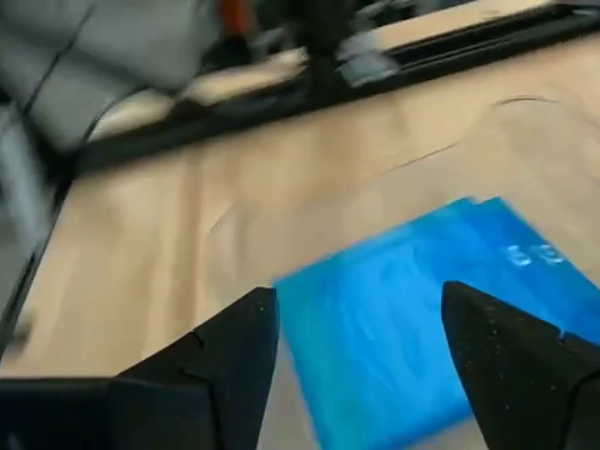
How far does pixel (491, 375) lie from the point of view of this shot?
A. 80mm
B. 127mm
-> A.
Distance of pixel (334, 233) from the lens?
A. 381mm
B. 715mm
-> A.
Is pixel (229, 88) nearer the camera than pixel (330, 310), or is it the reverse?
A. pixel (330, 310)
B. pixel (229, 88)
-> A.
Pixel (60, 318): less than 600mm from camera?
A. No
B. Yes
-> B.
